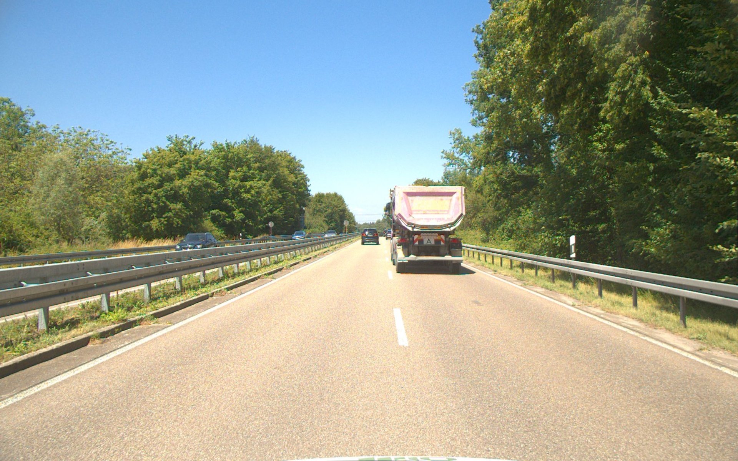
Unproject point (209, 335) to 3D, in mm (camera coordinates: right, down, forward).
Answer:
(-2440, 1534, 9166)

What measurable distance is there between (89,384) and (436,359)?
152 inches

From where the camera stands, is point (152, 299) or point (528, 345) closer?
point (528, 345)

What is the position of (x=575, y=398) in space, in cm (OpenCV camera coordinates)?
(192, 157, 594)

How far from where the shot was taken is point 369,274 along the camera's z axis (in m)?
22.7

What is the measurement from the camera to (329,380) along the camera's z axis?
6.40 m

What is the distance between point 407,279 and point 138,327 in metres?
12.1

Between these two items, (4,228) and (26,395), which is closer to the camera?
(26,395)

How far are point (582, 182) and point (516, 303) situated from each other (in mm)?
12169

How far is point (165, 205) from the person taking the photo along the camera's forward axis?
54.7m

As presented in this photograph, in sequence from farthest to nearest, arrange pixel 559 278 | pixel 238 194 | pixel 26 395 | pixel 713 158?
pixel 238 194 > pixel 559 278 > pixel 713 158 > pixel 26 395

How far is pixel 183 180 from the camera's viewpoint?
195 feet

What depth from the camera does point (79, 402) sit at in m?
5.62

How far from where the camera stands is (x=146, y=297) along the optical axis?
13460mm

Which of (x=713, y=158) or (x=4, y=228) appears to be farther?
(x=4, y=228)

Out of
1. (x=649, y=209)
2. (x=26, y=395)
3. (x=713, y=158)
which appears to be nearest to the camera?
(x=26, y=395)

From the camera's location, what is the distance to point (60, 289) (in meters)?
8.76

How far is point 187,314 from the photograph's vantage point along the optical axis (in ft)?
38.1

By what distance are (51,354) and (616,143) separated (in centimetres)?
1823

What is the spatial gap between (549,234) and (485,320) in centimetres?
1428

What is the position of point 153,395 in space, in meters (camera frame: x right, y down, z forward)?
(-2.05, 1.49, 5.76)

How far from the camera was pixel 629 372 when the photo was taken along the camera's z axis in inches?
273

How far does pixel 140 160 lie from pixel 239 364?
2076 inches
